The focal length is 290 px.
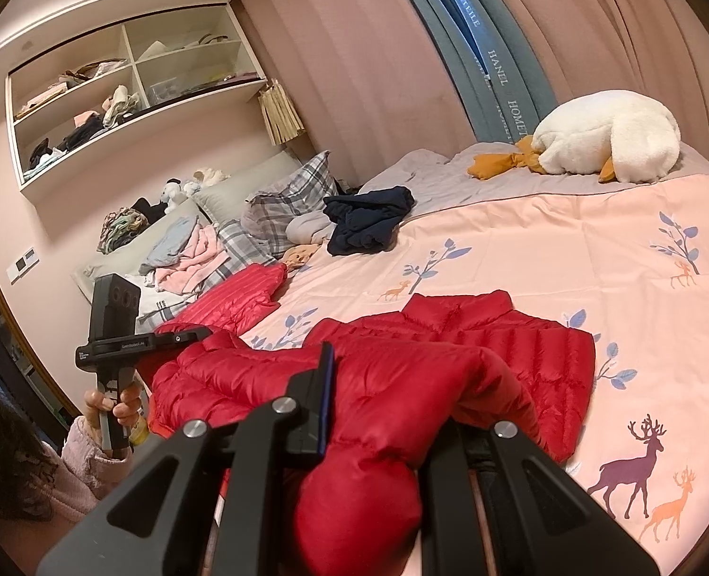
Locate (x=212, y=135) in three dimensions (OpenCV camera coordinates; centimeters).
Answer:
(-89.0, -94.5, 148.4)

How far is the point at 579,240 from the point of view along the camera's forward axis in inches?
17.17

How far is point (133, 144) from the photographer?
1.149 metres

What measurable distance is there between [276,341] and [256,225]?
0.710 m

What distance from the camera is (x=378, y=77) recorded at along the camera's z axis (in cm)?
121.7

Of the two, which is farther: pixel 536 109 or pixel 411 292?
pixel 536 109

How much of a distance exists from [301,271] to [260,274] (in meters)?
0.140

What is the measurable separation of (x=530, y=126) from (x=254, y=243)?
1.327 meters

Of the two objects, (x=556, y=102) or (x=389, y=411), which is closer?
(x=389, y=411)

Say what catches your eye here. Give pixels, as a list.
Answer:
- jacket [489, 345]

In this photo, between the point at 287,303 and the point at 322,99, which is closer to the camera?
the point at 287,303

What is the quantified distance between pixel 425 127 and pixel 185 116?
4.510 feet

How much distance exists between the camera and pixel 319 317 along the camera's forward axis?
66.2 cm

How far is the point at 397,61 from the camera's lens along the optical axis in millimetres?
1104

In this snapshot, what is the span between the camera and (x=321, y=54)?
49.79 inches

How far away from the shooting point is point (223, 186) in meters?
1.405

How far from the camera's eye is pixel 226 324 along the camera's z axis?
0.789 meters

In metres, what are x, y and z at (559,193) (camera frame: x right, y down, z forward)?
(0.455, -0.204, 0.501)
